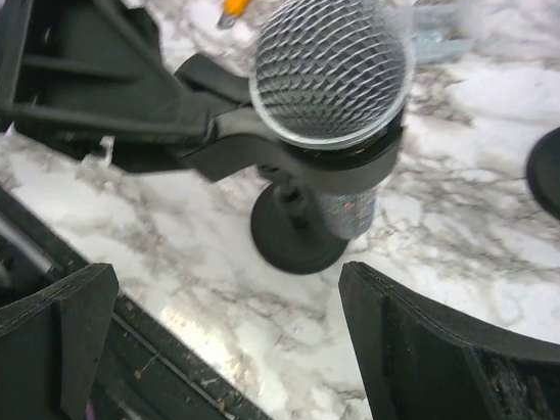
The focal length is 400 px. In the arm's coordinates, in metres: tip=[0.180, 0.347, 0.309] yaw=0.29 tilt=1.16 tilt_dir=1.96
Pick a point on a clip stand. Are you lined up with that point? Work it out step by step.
Clip stand: at (293, 238)
Where the gripper would land if lowered vertically: (298, 313)
Error right in the picture: about -0.001 m
Error up in the picture: about 0.078 m
Picture right, in the arm's axes = (cos(yaw), sin(yaw)) = (cos(0.29), sin(0.29)) = (0.958, 0.286)
Picture up, in the arm's axes = (-sin(yaw), cos(yaw)) = (-0.286, 0.958)
Move = error right * picture right + error up * picture up = -0.001 * (0.958, 0.286) + 0.078 * (-0.286, 0.958) = (-0.023, 0.074) m
New position = tip + move = (0.180, 0.347) + (-0.023, 0.074) = (0.157, 0.421) m
Length of the move = sqrt((-0.023)^2 + 0.074^2) = 0.077 m
Lined up (within 0.02 m)? 0.077 >= 0.02, so no
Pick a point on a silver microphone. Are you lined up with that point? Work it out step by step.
Silver microphone: at (329, 80)
Where the gripper would land if lowered vertically: (298, 313)
Error right in the picture: about 0.042 m
Error up in the picture: about 0.071 m
Picture right, in the arm's axes = (cos(yaw), sin(yaw)) = (cos(0.29), sin(0.29)) = (0.958, 0.286)
Picture up, in the arm's axes = (-sin(yaw), cos(yaw)) = (-0.286, 0.958)
Move = error right * picture right + error up * picture up = 0.042 * (0.958, 0.286) + 0.071 * (-0.286, 0.958) = (0.020, 0.080) m
New position = tip + move = (0.180, 0.347) + (0.020, 0.080) = (0.200, 0.427) m
Length of the move = sqrt(0.020^2 + 0.080^2) = 0.082 m
Lined up (within 0.02 m)? 0.082 >= 0.02, so no
